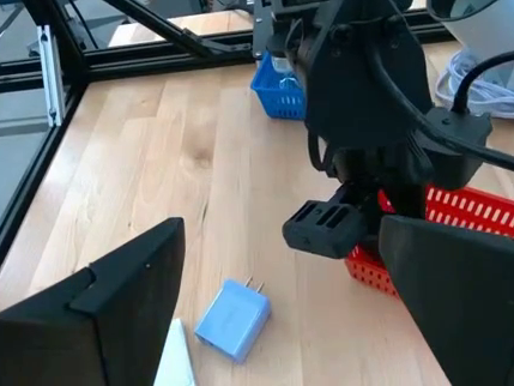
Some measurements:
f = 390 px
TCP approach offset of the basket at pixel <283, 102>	40.0 cm
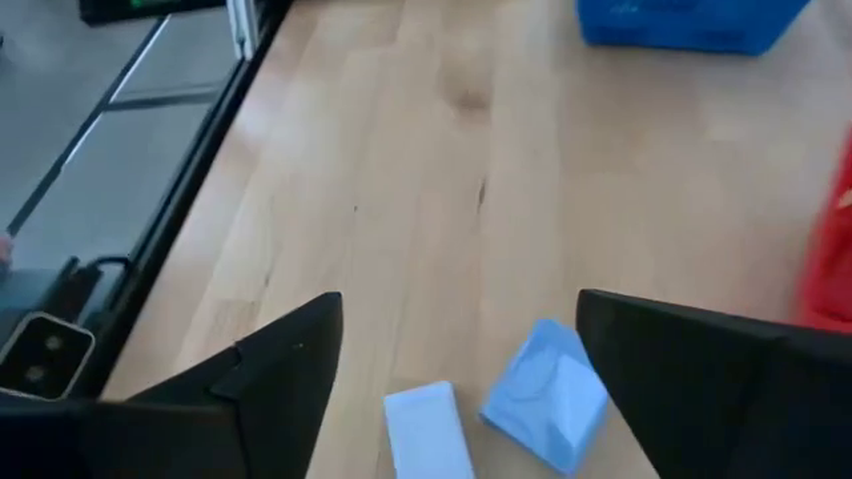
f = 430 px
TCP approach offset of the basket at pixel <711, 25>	23.4 cm
